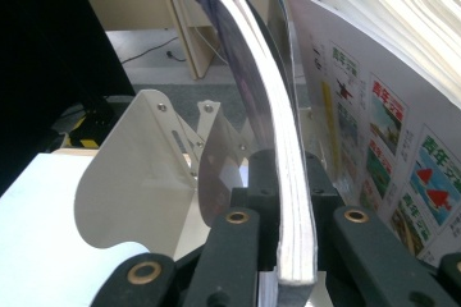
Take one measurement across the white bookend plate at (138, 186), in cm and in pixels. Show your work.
True span ≈ 13.9 cm
Edges: (117, 243), (168, 100)
Span in the image = √((168 − 117)² + (243 − 100)²) = 152 px
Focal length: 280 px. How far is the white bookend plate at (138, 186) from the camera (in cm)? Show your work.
Depth = focal length × true span ÷ span in the image = 280 × 13.9 ÷ 152 = 25.6 cm
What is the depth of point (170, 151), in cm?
31.9
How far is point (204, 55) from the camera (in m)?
1.71
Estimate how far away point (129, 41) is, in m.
2.17
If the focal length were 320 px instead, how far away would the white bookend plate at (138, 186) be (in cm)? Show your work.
Depth = focal length × true span ÷ span in the image = 320 × 13.9 ÷ 152 = 29.3 cm
